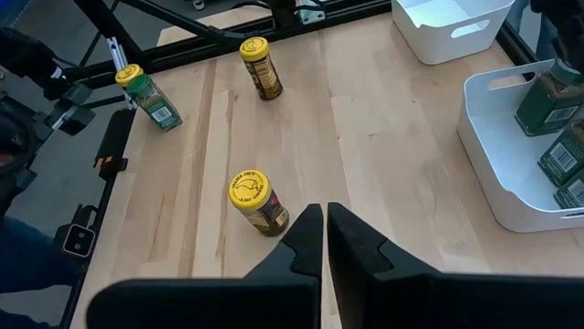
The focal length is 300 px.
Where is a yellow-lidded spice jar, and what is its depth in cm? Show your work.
Pixel: (252, 195)
Edge pixels: (243, 214), (275, 193)
Size in pixels = √((275 − 243)² + (214 − 193)²) = 38 px
True size ≈ 4.5 cm
Distance from the camera = focal length × true size ÷ size in pixels = 300 × 4.5 ÷ 38 = 35.5 cm
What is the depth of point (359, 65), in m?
0.559
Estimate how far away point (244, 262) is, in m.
0.405
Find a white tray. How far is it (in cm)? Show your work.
Pixel: (505, 152)
Edge pixels: (500, 70), (533, 232)
Size in pixels = √((533 − 500)² + (232 − 70)²) = 165 px
True size ≈ 20.7 cm
Distance from the camera = focal length × true size ÷ size in pixels = 300 × 20.7 ÷ 165 = 37.6 cm
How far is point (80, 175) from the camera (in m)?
1.800
